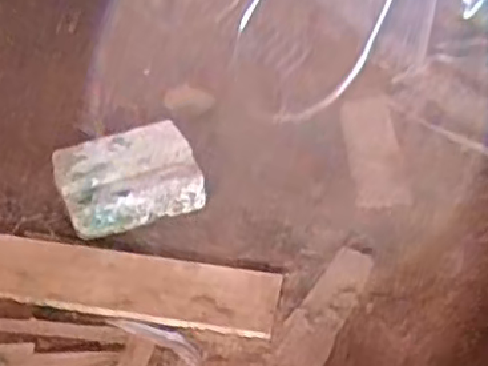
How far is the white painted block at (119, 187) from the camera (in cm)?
100.2
